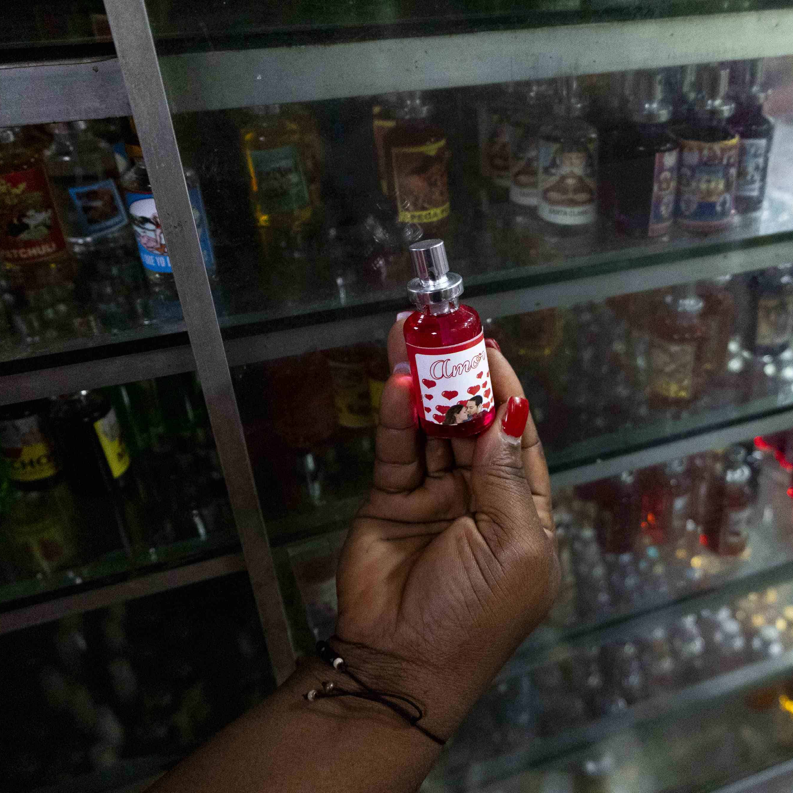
which of the bottle with blue label at pixel (156, 233) and pixel (594, 606) does the camera see from farther away
=> pixel (594, 606)
How far away from the viewer does the bottle with amber liquid at pixel (21, 209) sit, in cm? A rough figure will do. Leave out the unit.
=> 49
By what amount is pixel (757, 556) deeper than pixel (320, 158), in cm? A rough figure will do. Leave out the unit.
=> 19
